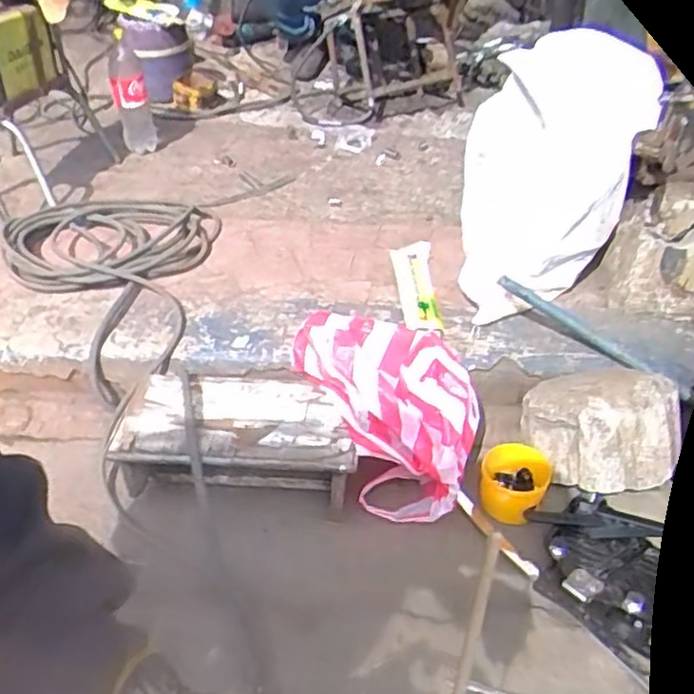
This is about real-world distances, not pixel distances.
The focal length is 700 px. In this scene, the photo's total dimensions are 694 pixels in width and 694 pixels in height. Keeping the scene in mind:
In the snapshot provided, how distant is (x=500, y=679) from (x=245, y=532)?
493 mm

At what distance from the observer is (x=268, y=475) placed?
1.257m

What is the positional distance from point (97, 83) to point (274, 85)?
617mm

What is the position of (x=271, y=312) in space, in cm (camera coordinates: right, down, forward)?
(-15.7, -7.2, 144.3)

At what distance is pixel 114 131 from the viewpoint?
201.6 centimetres

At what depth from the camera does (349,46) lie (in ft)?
8.221

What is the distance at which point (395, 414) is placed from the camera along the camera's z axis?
1173 millimetres

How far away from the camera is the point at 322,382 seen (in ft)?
4.068

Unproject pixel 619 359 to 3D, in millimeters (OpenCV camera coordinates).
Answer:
(521, 25, 1332)

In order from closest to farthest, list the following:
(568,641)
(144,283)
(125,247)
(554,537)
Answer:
(568,641) → (554,537) → (144,283) → (125,247)

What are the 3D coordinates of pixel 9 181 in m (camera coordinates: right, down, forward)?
(-0.939, -0.462, 1.939)

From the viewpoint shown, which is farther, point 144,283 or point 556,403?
point 144,283

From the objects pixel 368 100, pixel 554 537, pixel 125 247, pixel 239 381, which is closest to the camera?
pixel 554 537

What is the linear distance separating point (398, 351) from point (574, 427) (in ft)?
1.091

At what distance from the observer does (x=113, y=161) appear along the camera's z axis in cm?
202.0

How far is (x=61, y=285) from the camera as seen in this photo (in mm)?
1485

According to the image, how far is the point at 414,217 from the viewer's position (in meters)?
1.823

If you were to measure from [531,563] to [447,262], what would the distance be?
2.168ft

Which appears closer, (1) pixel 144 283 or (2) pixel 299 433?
(2) pixel 299 433

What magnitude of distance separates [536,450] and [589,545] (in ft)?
0.613

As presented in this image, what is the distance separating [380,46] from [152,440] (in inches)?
73.75

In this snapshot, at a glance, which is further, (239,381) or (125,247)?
(125,247)

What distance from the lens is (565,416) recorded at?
1.216m
